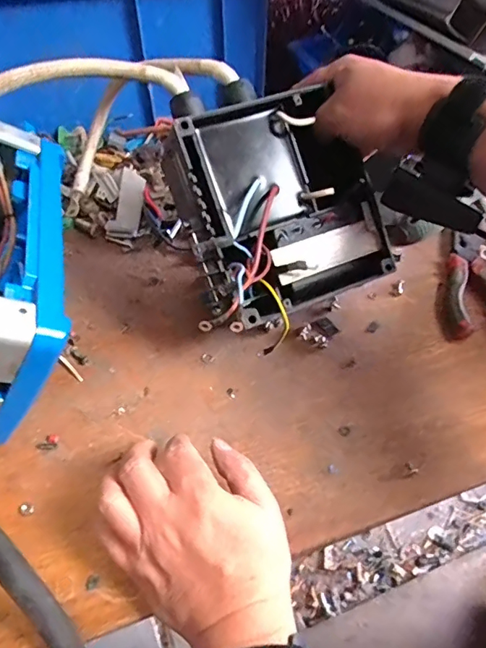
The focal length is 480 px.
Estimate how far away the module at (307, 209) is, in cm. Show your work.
Edge pixels: (241, 102), (310, 304)
Physical size ≈ 15.6 cm
Size in the image = √((310 − 241)² + (304 − 102)²) = 213 px
Distance from the camera = focal length × physical size ÷ size in the image = 480 × 15.6 ÷ 213 = 35.2 cm
